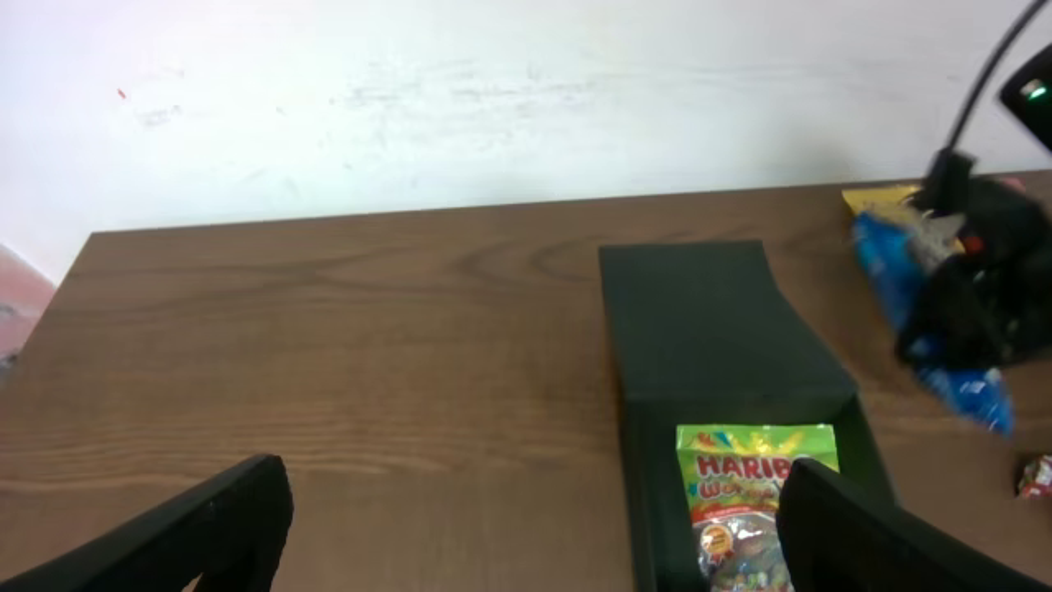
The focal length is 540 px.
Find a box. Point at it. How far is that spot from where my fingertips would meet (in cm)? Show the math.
Where the fingertips would meet: pixel (524, 485), depth ≈ 9.5 cm
Box: pixel (725, 362), depth ≈ 49.7 cm
Forward = object depth - fingertip depth = 49.7 - 9.5 = 40.2 cm
Right of the fingertips ≈ 18.4 cm
Down from the fingertips ≈ 2.8 cm
Distance = √(forward² + right² + down²) = √(40.2² + 18.4² + 2.8²) = 44.3 cm
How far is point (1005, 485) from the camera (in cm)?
48.0
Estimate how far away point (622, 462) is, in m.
0.509
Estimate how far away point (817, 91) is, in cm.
63.3
